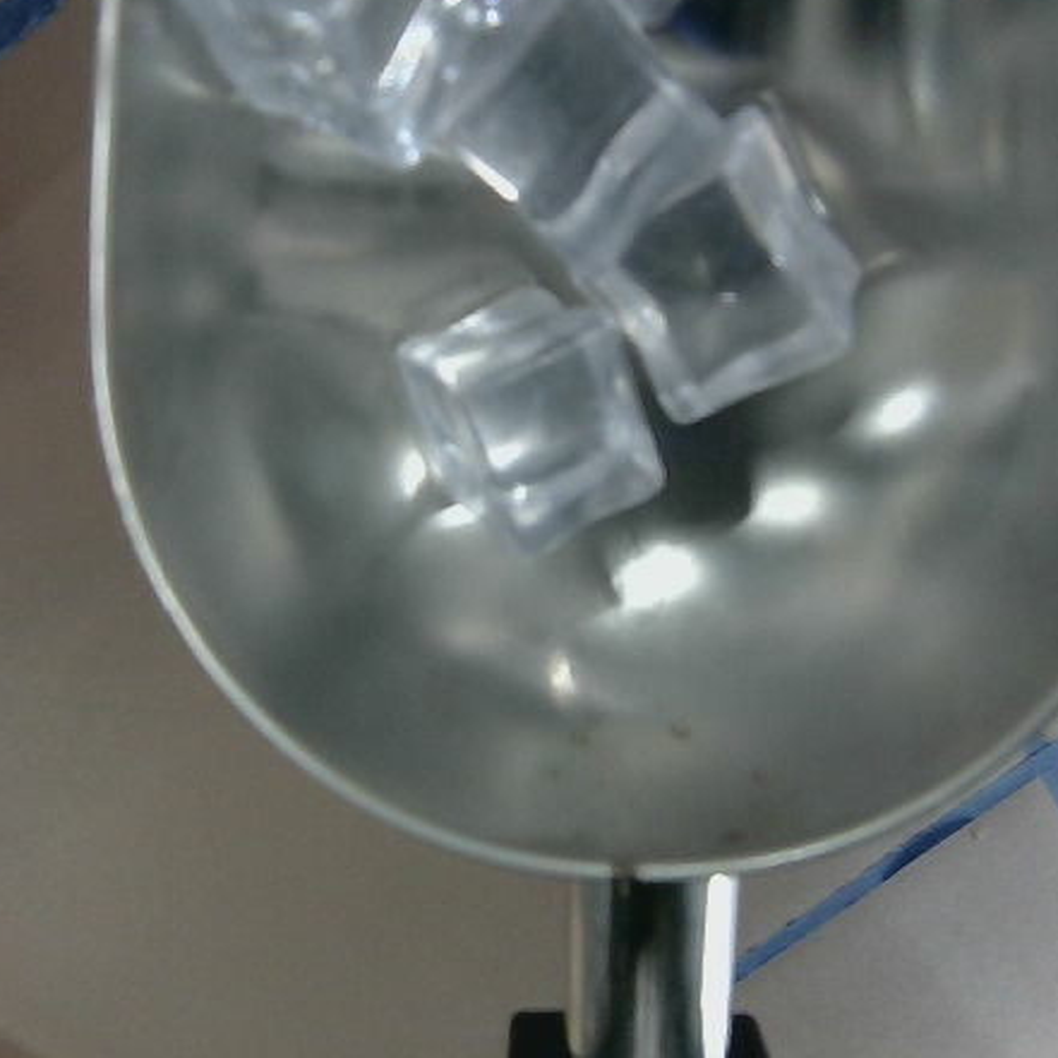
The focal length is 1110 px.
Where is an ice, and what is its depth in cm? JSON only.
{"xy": [533, 433], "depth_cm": 14.3}
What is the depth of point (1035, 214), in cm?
14.3
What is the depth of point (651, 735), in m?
0.118
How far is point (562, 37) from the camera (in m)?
0.150
